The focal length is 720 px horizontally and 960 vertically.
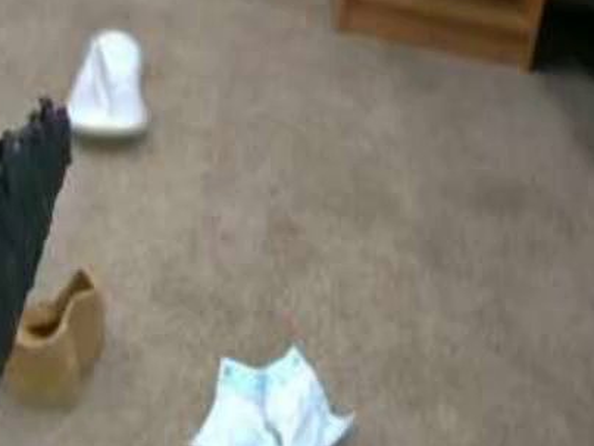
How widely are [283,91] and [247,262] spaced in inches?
15.36

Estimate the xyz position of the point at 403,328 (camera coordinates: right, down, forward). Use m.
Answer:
(0.111, 0.081, 0.759)

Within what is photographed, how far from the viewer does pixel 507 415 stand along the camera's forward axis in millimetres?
690

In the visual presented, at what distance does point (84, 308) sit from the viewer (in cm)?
58.9

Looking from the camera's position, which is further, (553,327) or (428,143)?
(428,143)

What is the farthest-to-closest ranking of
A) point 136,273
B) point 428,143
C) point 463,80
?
point 463,80, point 428,143, point 136,273

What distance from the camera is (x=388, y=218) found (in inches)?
36.07

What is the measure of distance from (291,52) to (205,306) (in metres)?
0.619

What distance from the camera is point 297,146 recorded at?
101.3 cm

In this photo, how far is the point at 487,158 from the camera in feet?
3.556

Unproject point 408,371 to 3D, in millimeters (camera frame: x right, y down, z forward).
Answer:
(108, 107, 711)

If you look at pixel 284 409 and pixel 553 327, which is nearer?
pixel 284 409

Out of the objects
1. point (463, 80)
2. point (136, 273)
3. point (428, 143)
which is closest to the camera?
point (136, 273)

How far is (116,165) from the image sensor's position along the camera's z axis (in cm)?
89.1

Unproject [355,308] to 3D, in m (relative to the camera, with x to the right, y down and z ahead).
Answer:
(0.062, 0.066, 0.769)

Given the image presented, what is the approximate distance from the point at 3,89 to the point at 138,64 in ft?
0.632

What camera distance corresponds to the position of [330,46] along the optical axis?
1.312 metres

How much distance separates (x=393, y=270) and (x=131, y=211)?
30.4cm

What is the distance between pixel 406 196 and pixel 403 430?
1.154 feet

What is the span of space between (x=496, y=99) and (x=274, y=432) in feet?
2.669

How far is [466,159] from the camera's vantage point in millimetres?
1071

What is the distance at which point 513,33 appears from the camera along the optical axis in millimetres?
1393

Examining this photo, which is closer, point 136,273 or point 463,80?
point 136,273
